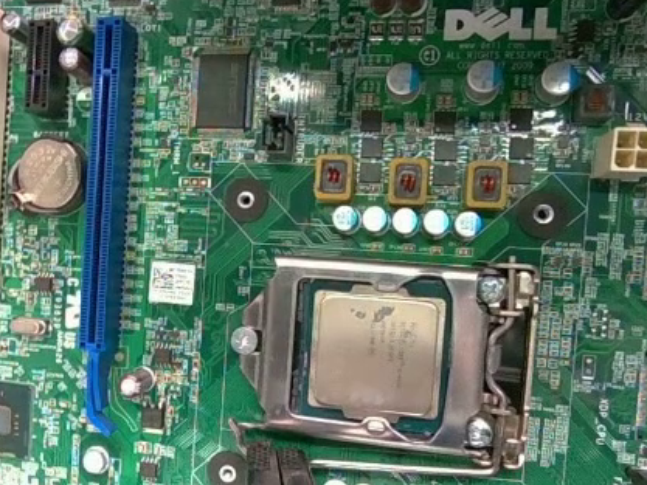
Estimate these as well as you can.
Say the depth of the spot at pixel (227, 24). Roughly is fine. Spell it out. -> seventeen centimetres
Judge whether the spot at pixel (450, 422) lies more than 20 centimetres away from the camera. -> nope
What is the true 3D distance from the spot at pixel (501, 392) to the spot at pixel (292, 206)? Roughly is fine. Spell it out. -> seven centimetres
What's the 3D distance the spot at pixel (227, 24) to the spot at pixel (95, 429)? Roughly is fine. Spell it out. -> twelve centimetres
